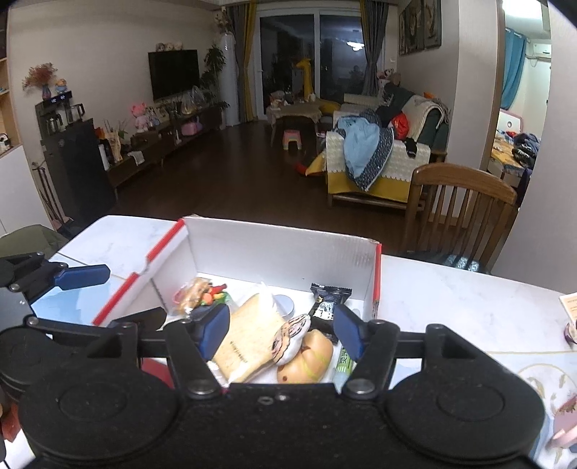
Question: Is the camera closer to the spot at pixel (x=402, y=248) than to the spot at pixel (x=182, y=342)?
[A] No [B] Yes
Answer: [A] No

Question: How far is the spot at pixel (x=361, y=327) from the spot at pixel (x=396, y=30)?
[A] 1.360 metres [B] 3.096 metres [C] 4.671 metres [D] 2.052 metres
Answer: [C] 4.671 metres

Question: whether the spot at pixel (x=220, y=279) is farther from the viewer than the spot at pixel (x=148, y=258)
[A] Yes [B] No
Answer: [A] Yes

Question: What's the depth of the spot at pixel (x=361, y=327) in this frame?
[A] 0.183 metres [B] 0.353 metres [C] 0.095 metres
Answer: [C] 0.095 metres

